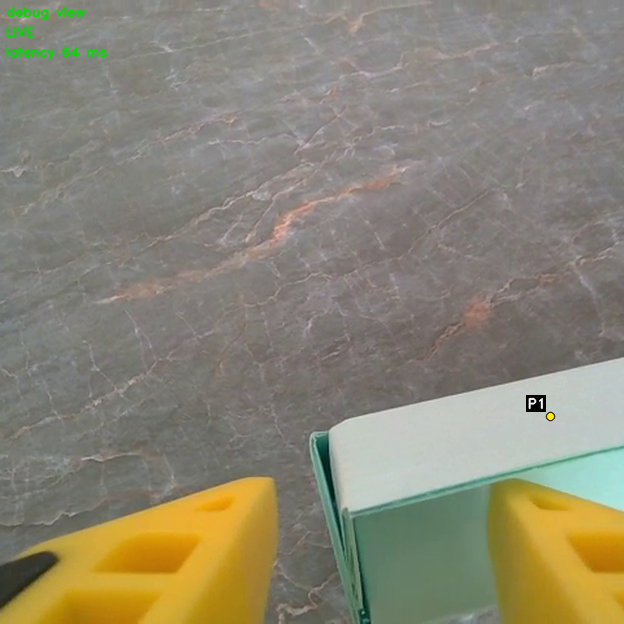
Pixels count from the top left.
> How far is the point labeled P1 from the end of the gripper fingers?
0.04 metres.
